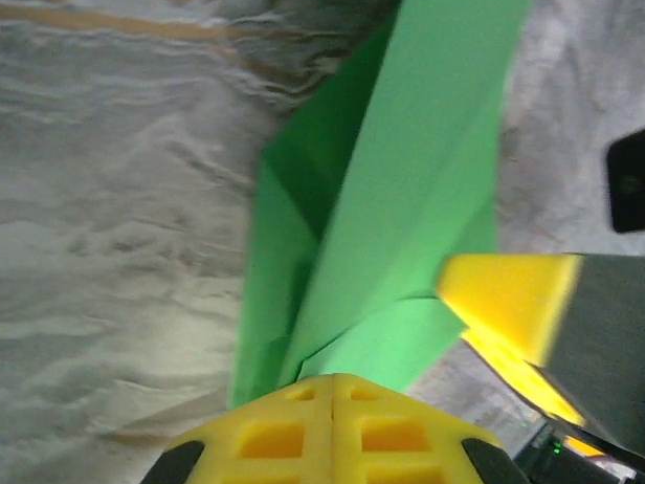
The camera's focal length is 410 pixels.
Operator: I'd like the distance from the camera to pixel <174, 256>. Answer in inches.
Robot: 3.0 in
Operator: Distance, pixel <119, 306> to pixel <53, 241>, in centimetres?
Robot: 1.6 cm
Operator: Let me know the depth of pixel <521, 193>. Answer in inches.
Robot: 7.2 in
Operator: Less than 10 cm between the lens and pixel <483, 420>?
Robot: no
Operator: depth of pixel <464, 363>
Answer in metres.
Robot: 0.197 m
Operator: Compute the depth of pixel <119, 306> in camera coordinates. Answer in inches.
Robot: 2.8 in
